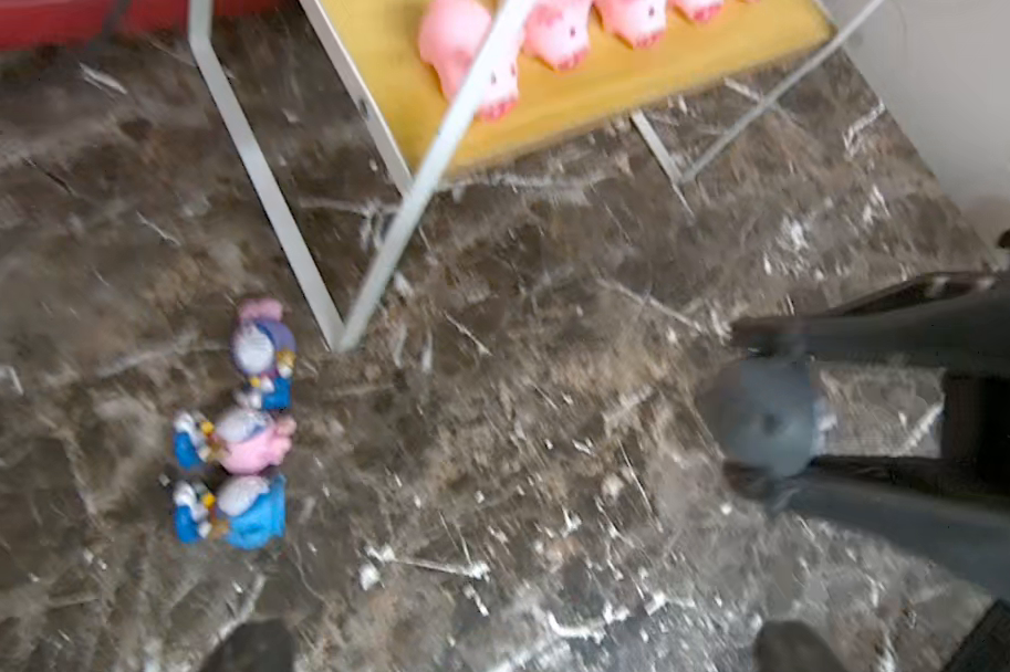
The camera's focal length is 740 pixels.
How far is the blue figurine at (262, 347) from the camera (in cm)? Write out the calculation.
Actual size ≈ 5.1 cm
Edge pixels: (262, 300), (262, 410)
Size in pixels = 410 - 300 = 110 px
Depth = focal length * actual size / size in pixels = 740 * 5.1 / 110 = 34.3 cm
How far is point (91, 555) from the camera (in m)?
0.323
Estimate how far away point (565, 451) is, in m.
0.430
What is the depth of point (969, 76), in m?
0.714
